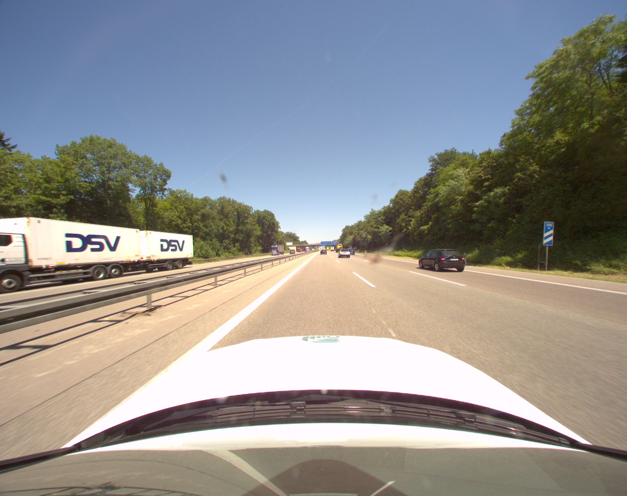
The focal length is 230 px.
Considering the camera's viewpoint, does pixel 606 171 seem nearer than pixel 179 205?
Yes

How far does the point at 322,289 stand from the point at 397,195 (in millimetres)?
57161

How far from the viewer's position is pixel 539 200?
63.6 ft

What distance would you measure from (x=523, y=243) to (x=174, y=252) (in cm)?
3386

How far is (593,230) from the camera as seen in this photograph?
52.4 feet

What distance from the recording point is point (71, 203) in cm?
4626

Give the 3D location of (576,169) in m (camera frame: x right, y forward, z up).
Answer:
(19.10, 17.34, 5.63)

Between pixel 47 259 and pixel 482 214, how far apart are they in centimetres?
3666

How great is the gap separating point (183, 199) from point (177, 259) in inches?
2161

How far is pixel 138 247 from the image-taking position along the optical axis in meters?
20.8

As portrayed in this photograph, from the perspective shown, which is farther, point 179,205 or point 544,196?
point 179,205

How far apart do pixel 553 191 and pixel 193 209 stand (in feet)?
261

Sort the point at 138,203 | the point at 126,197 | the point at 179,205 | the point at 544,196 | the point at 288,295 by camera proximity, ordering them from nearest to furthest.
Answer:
the point at 288,295
the point at 544,196
the point at 126,197
the point at 138,203
the point at 179,205

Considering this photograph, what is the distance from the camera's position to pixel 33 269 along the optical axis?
13.1 m

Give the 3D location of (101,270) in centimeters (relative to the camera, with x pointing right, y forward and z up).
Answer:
(-1580, 1714, -173)

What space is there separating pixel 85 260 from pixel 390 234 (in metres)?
66.8

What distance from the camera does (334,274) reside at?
14.1 m

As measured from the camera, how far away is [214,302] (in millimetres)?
6920

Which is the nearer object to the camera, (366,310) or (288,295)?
(366,310)

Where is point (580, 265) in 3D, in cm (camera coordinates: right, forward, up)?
(1572, 1403, -113)

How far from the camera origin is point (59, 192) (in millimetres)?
39062

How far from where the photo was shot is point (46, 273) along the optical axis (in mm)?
13727

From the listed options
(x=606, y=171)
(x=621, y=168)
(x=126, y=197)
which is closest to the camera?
(x=621, y=168)
